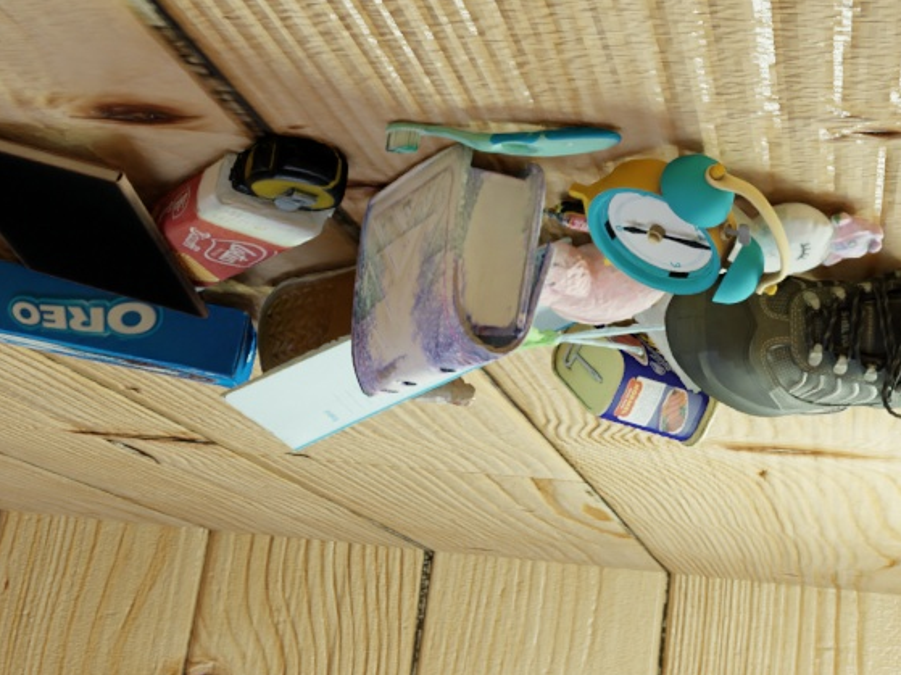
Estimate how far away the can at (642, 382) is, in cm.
115.5
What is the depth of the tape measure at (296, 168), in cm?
88.2
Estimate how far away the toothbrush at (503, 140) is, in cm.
81.2
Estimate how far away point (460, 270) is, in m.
0.86
